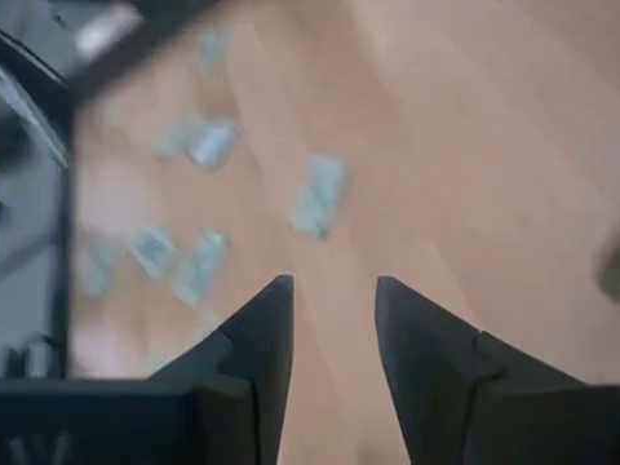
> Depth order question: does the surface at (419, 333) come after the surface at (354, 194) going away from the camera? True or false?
false
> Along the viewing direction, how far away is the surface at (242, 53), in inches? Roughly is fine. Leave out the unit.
18
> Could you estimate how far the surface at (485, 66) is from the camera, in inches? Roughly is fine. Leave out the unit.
12
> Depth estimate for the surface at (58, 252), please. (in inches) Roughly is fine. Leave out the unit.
17
